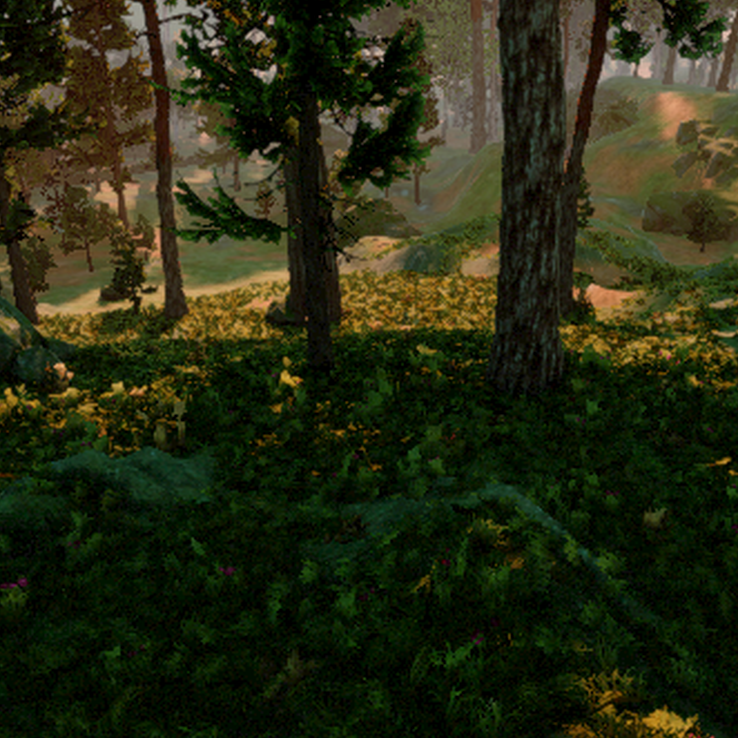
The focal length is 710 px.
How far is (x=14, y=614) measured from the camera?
5.59 metres

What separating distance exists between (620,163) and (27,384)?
50.3 meters

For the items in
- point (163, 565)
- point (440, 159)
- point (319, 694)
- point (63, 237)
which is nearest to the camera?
point (319, 694)

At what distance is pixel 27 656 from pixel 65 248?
51.7 metres

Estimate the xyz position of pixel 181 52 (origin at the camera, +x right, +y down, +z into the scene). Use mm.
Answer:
(-2793, -4835, 10701)

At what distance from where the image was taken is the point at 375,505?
7575 mm

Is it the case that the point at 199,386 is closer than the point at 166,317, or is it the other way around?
the point at 199,386

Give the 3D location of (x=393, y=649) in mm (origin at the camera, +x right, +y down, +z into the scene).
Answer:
(186, 1712, 4665)

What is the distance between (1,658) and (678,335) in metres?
14.1

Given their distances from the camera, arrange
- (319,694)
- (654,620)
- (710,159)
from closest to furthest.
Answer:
1. (319,694)
2. (654,620)
3. (710,159)

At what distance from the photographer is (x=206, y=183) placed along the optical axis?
75.1 metres

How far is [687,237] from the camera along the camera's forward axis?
41.7m

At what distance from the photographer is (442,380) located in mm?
12104

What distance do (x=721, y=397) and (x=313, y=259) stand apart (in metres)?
7.56

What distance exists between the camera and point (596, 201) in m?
51.1

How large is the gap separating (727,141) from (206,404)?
4895cm

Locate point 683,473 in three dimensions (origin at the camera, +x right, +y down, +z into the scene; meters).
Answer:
(3.77, 1.22, 8.31)

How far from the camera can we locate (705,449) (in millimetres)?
8870

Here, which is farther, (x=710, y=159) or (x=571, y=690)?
(x=710, y=159)

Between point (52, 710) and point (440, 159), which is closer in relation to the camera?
point (52, 710)

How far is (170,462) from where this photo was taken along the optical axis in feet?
28.4

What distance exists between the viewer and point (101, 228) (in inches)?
2084

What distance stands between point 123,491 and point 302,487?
1948mm
